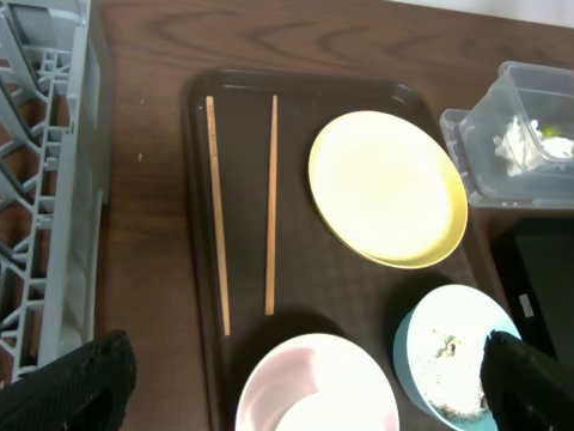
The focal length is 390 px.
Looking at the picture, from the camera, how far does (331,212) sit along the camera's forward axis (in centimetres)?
39.2

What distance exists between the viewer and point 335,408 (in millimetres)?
304

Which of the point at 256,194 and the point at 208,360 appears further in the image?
the point at 256,194

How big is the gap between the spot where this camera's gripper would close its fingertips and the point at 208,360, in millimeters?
237

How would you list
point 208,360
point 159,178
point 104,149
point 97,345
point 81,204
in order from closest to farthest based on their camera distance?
point 97,345
point 81,204
point 208,360
point 104,149
point 159,178

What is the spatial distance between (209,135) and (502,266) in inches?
13.50

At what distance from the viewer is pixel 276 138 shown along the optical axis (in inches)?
16.29

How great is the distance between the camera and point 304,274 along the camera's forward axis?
0.358m

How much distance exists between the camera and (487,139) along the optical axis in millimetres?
450

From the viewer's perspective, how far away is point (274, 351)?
0.279 m

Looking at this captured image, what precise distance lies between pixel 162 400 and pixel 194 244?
0.407 feet

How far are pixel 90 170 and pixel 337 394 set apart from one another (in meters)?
0.251

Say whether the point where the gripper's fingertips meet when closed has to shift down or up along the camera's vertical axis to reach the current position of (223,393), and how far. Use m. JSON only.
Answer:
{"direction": "down", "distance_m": 0.103}

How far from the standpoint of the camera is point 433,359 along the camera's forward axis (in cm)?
34.4

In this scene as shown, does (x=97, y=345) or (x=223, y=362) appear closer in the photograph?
(x=97, y=345)

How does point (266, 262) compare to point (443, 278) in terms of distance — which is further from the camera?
point (443, 278)

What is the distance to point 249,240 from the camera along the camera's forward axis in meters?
0.358

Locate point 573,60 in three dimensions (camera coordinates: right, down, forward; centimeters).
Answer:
(50.2, -27.1, 65.1)

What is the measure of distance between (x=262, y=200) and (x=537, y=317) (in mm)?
298

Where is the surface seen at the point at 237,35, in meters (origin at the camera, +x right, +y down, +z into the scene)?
(-0.059, -0.215, 0.466)

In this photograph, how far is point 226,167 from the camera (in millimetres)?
384

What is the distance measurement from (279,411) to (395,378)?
0.359 feet

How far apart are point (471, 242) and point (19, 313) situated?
421mm

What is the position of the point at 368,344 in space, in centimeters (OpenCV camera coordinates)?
(7.4, 11.6, 34.6)

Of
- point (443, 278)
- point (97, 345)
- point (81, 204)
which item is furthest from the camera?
point (443, 278)

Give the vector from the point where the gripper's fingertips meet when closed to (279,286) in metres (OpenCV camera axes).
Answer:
(-0.010, 0.029, 0.252)

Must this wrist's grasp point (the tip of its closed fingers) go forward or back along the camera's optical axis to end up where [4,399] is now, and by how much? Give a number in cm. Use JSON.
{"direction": "back", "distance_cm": 3.0}
